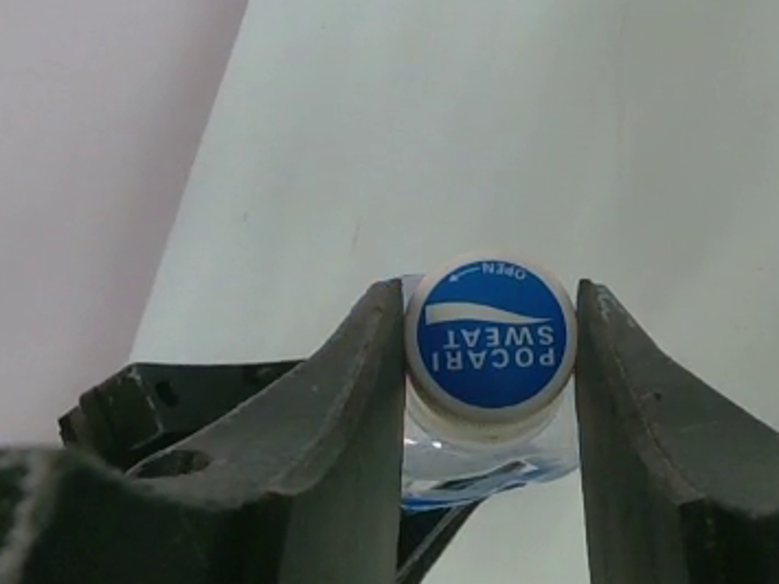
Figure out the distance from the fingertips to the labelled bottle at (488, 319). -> Approximately 0.8 inches.
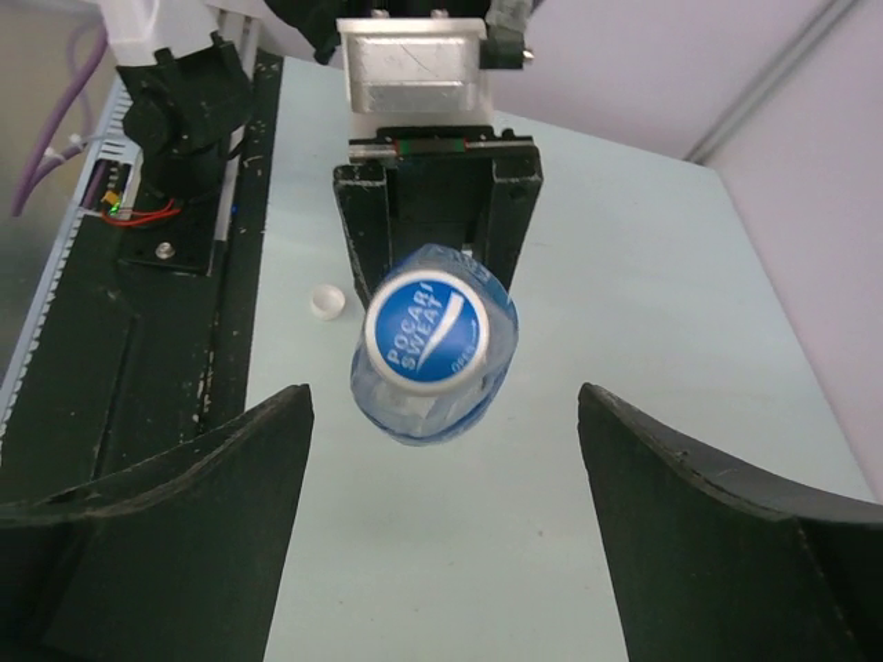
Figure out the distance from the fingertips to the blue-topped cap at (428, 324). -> Approximately 1.2 inches.
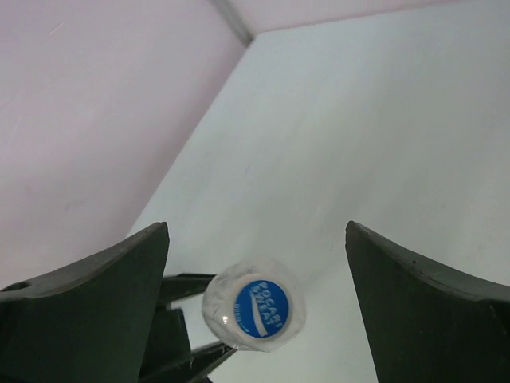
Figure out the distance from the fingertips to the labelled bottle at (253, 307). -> Approximately 2.3 inches.
